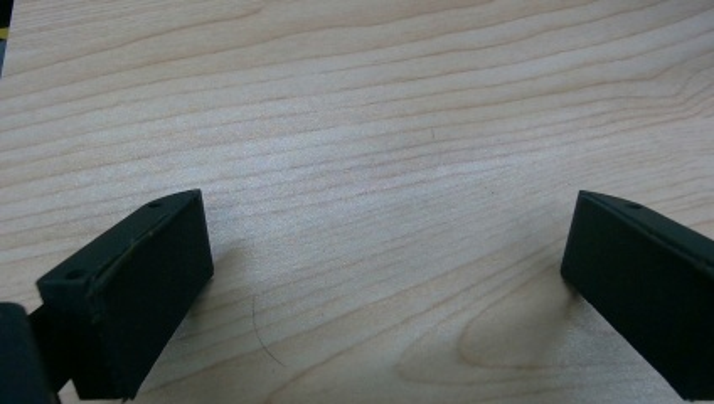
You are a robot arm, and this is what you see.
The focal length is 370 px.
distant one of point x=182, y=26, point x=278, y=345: Point x=182, y=26
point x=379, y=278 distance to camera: 9.4 cm
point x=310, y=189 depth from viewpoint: 10.4 cm
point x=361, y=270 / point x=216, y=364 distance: 4.0 cm
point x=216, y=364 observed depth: 8.4 cm
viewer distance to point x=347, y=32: 13.1 cm
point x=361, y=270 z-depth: 9.5 cm
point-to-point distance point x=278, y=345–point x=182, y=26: 11.6 cm
